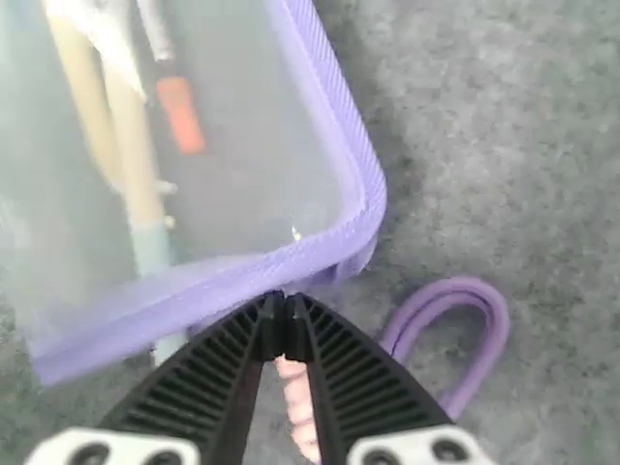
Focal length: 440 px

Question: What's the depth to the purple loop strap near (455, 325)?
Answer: 6.0 in

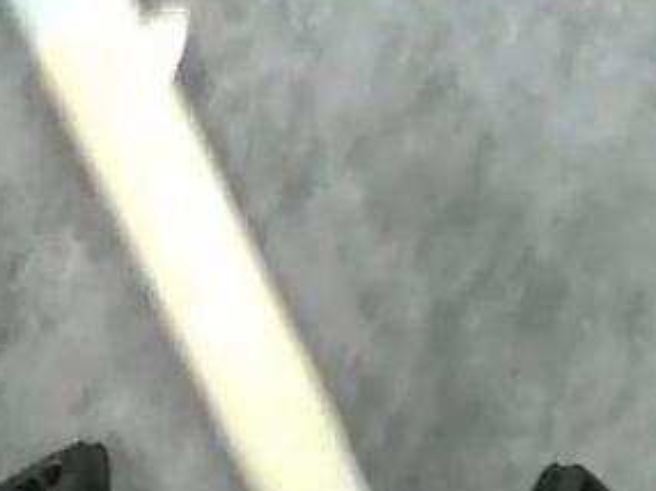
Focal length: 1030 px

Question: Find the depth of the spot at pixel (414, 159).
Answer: 5.2 in

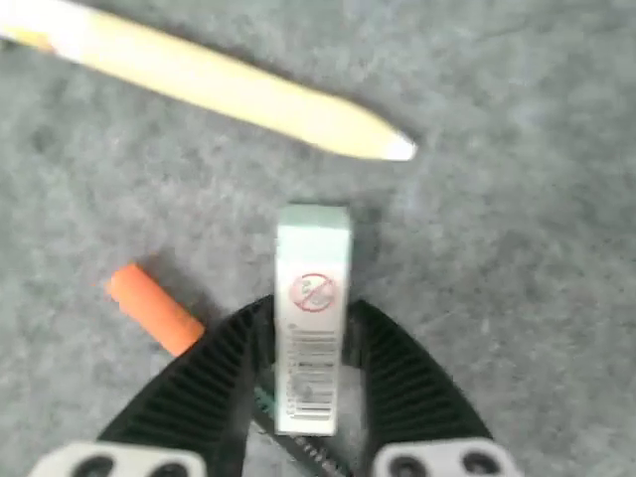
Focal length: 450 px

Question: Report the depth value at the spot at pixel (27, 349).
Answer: 5.0 in

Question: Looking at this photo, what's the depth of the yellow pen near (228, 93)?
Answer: 3.7 in

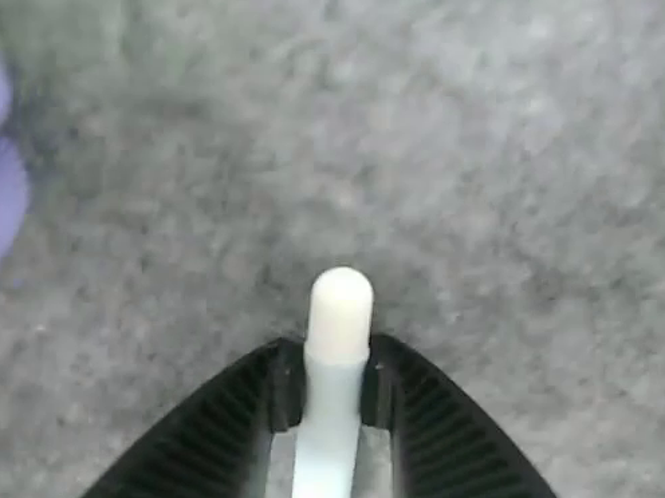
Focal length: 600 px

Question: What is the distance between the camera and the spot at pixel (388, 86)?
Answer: 3.9 in

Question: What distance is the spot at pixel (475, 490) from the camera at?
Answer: 3.4 in

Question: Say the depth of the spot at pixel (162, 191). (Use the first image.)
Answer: 6.2 in

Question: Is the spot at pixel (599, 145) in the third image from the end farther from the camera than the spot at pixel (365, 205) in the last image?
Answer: yes

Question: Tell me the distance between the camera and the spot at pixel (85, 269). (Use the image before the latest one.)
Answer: 4.6 in

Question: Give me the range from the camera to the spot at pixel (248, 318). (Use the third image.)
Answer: 4.6 in

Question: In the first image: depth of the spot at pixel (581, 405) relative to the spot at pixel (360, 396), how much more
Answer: 2.4 in

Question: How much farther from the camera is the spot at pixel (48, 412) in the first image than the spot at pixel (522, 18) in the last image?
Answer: 2.7 in

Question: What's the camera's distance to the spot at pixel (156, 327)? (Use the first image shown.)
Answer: 5.7 in

